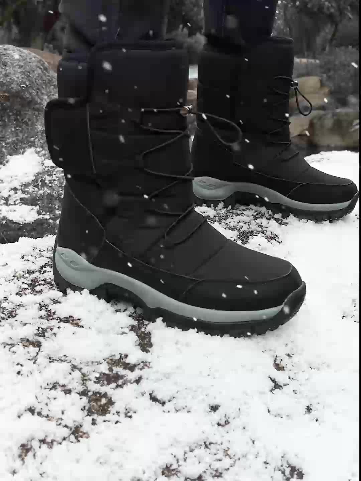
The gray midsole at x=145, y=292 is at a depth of 829 mm.
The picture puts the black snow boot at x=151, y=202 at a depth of 825 mm.
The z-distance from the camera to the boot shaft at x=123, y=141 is 800 mm.
